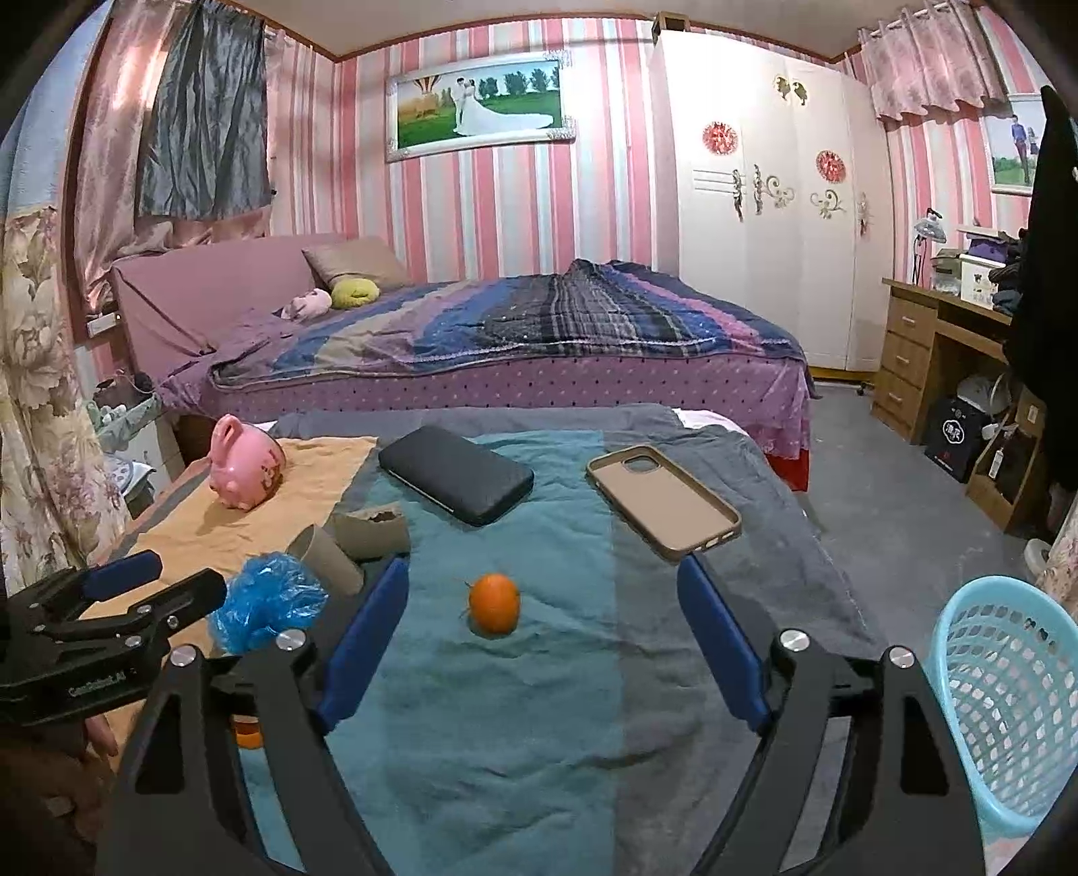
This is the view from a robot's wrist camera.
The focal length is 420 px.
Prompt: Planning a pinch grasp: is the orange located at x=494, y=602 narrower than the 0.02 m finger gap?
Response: no

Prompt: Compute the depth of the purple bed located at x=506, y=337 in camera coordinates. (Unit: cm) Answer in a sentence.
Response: The purple bed located at x=506, y=337 lies at roughly 94 cm from the camera.

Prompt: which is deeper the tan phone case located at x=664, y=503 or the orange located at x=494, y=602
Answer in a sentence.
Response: Comparing the tan phone case located at x=664, y=503 with the orange located at x=494, y=602, the object at greater depth is the tan phone case.

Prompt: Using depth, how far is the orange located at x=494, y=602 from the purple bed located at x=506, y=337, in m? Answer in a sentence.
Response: The direct distance between the orange located at x=494, y=602 and the purple bed located at x=506, y=337 works out to 0.79 m.

